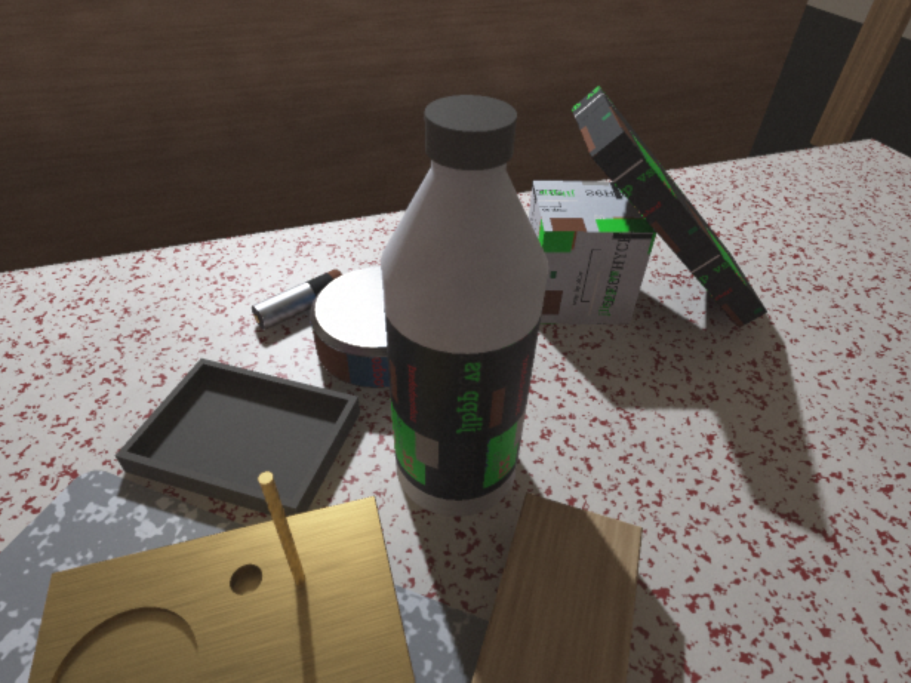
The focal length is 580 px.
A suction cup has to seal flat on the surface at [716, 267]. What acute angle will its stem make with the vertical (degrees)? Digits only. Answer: 90
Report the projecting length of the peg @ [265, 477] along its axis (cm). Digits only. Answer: 7
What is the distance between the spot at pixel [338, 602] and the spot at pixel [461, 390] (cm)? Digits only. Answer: 9
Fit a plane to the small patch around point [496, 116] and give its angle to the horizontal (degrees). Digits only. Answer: 0
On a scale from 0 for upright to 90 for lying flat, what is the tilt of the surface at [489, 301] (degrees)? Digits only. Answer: 27
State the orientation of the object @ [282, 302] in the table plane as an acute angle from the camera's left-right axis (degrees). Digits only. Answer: 42
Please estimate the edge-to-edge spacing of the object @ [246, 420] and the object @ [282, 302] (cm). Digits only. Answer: 4
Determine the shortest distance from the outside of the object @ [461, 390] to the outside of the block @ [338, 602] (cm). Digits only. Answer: 3
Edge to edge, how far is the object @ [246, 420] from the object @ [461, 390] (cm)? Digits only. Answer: 3
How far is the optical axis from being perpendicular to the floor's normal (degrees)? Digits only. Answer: 43
